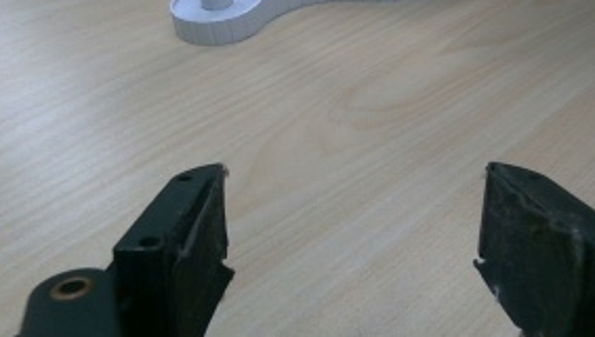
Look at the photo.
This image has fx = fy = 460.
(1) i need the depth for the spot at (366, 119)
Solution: About 217 millimetres
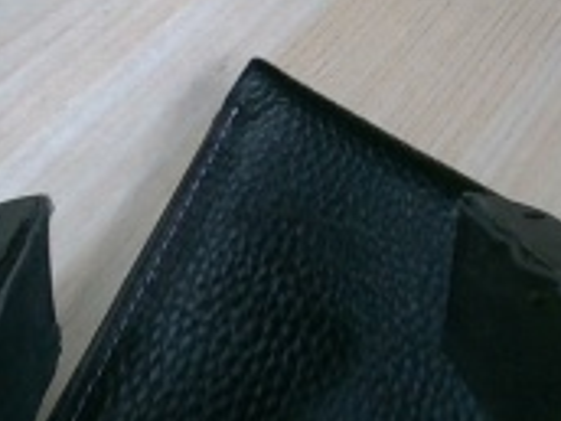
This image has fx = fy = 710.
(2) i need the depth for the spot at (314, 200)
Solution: About 129 millimetres
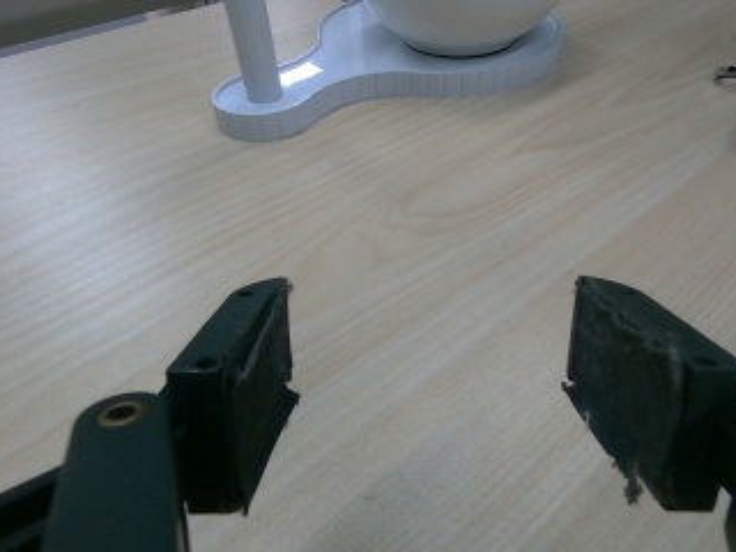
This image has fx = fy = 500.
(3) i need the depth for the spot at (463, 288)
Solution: About 187 millimetres
